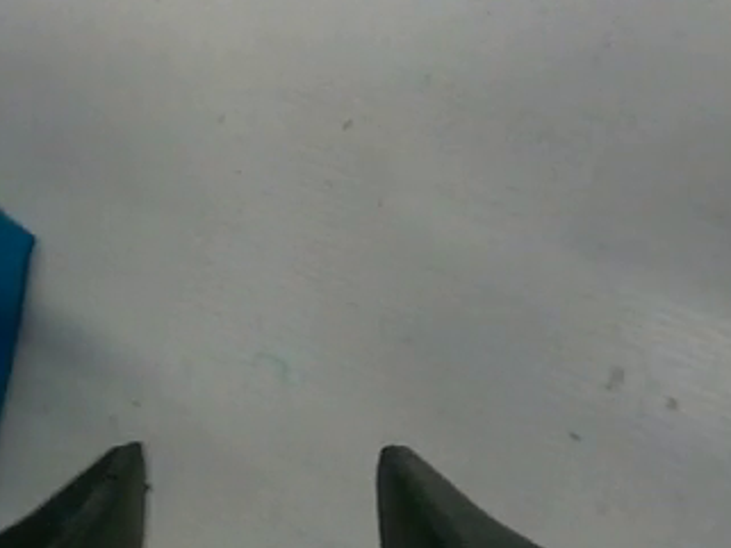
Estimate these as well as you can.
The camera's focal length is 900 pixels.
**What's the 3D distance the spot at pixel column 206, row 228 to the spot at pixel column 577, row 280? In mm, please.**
Somewhere around 119 mm.

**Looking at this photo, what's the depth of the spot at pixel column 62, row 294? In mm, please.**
It's roughly 327 mm from the lens.

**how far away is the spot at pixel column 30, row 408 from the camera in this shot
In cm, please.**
34.9 cm, roughly.

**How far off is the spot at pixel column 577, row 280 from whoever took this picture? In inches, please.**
That's 9.5 in.

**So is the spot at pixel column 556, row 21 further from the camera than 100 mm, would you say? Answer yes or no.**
Yes

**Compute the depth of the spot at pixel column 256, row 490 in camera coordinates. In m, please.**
0.303 m or so.

